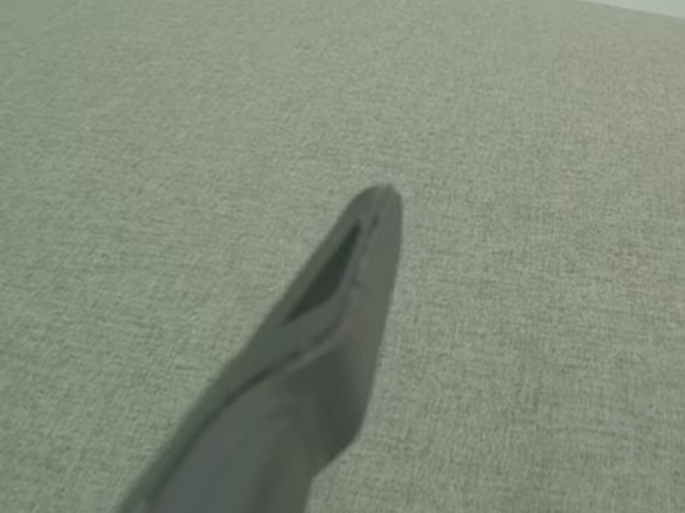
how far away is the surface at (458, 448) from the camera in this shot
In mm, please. ~222 mm
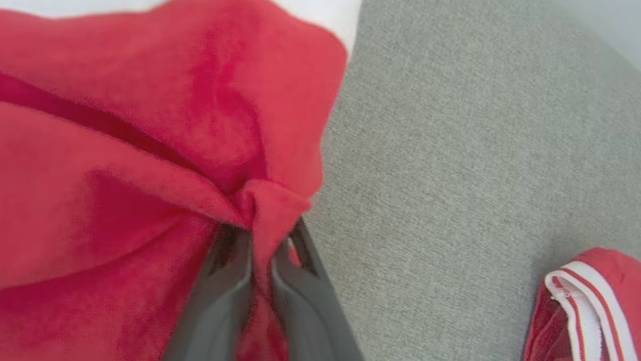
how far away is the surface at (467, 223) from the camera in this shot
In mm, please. ~226 mm
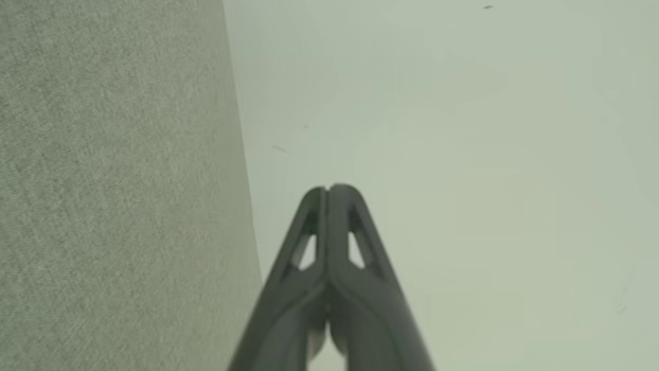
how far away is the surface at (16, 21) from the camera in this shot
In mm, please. ~187 mm
